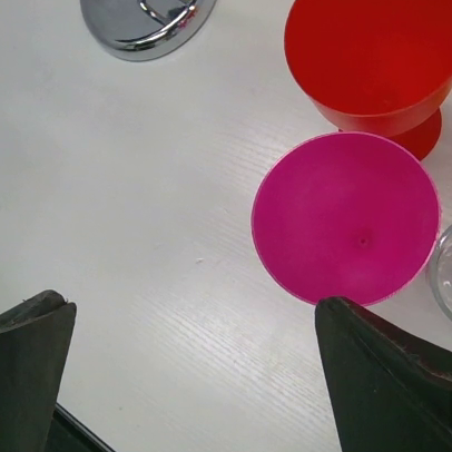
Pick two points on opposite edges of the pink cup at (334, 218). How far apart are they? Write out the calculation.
True span ≈ 8.5 cm
Opposite edges: (252, 218), (440, 218)
Apparent span = 440 − 252 = 188 px
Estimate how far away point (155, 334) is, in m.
0.441
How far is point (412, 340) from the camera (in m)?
0.101
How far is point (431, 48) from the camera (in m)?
0.252
